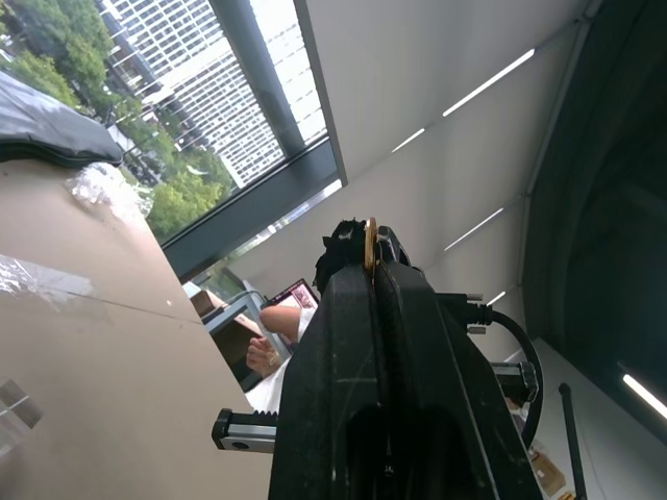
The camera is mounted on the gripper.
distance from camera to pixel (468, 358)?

65mm

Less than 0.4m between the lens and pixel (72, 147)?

Nope

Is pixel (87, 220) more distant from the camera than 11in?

Yep

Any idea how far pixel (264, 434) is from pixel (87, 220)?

488mm

